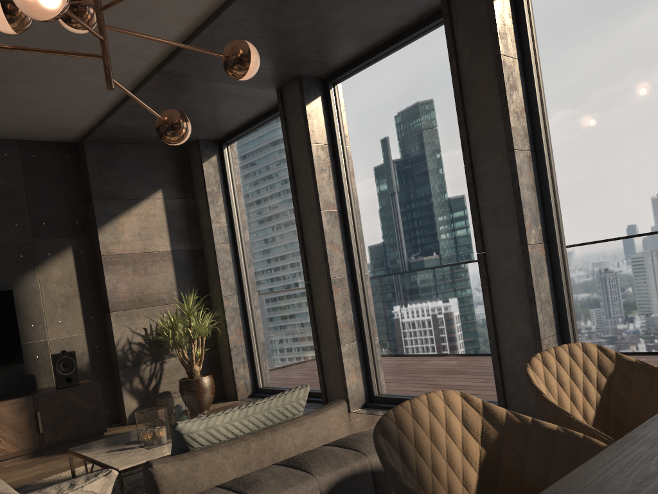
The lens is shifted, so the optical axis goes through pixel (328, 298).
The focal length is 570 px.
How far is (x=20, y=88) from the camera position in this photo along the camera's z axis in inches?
179

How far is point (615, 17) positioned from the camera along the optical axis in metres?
3.29

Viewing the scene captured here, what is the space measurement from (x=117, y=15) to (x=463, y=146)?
7.94 feet

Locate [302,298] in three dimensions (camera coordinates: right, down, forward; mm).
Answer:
(-268, -10, 5838)

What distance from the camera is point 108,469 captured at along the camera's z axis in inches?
57.4

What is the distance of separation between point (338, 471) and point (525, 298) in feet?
7.72

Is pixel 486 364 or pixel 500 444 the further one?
pixel 486 364

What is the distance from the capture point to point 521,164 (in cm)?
359

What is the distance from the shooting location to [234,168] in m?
6.49

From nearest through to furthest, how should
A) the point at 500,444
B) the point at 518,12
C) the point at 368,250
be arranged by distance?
the point at 500,444 < the point at 518,12 < the point at 368,250

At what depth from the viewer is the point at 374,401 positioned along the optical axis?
5.16m

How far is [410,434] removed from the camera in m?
1.24

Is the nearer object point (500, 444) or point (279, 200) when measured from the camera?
point (500, 444)

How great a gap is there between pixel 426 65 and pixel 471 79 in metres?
0.70

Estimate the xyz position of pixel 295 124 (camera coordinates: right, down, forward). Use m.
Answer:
(-0.31, -1.59, 5.17)

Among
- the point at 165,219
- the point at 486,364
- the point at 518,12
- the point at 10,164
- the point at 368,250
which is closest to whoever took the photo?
the point at 518,12

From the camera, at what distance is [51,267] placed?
19.1 ft

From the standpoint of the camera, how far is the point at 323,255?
5098 millimetres

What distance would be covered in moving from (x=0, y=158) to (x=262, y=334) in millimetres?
3178

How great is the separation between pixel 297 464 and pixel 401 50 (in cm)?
376

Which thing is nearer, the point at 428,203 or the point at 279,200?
the point at 428,203

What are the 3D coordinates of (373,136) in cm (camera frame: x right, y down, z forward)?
(38, -139, 483)

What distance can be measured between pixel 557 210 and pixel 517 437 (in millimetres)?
2707
